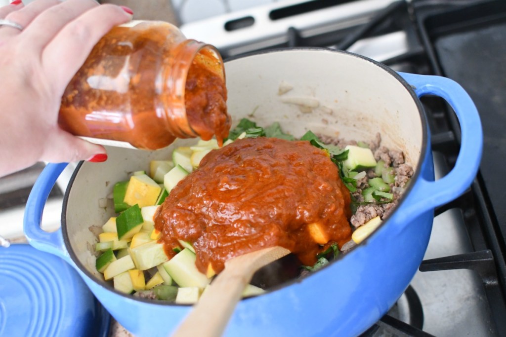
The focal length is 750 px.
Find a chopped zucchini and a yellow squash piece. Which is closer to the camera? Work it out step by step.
Chopped zucchini: pixel (186, 270), depth ≈ 56.6 cm
Yellow squash piece: pixel (142, 191), depth ≈ 63.4 cm
Compare the depths: 56.6 < 63.4
Answer: chopped zucchini
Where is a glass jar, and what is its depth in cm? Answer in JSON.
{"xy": [147, 88], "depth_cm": 49.6}
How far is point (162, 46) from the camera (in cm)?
50.7
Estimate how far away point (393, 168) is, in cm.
62.3
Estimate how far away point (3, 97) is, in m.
0.48
